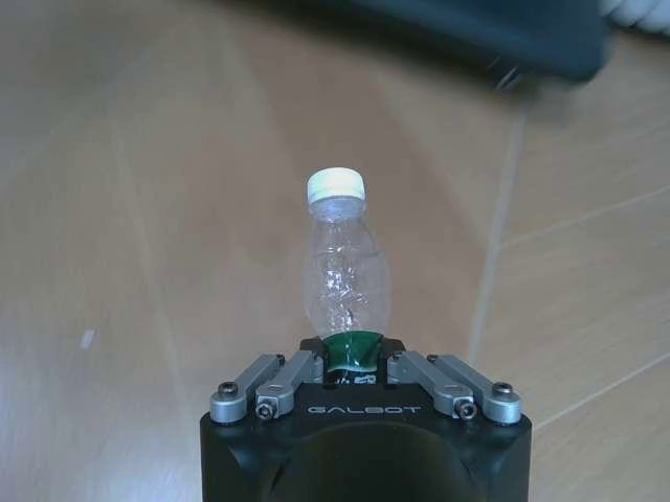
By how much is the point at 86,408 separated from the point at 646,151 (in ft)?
2.441

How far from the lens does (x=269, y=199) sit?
0.447 meters

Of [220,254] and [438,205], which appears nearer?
[220,254]

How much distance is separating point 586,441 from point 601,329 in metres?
0.119

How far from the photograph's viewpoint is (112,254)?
398 mm

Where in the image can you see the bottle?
(345, 276)

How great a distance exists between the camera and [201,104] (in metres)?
0.492

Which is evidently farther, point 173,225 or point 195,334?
point 173,225

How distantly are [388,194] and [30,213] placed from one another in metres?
0.371

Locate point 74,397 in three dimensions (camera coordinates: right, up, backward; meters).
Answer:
(-0.214, -0.120, -0.342)

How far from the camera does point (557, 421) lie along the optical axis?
0.382 meters

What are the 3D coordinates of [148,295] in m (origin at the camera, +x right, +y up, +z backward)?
(-0.171, -0.038, -0.385)

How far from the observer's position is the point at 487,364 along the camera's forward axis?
1.274 ft

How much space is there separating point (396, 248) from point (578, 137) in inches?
13.45

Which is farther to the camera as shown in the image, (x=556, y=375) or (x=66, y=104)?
(x=66, y=104)

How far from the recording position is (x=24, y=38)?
492 millimetres

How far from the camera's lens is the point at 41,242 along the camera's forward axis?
396mm

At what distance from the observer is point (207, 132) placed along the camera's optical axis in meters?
0.476
